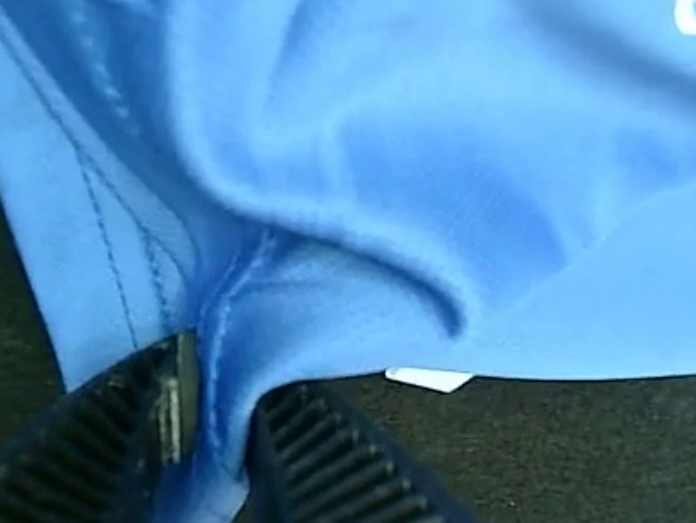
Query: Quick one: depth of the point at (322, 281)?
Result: Roughly 0.129 m from the viewpoint.
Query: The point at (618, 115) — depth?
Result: Maybe 0.135 m.
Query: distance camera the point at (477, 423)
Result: Roughly 0.171 m from the viewpoint.
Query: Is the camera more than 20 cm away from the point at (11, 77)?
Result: no
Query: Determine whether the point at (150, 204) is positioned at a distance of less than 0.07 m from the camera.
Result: no
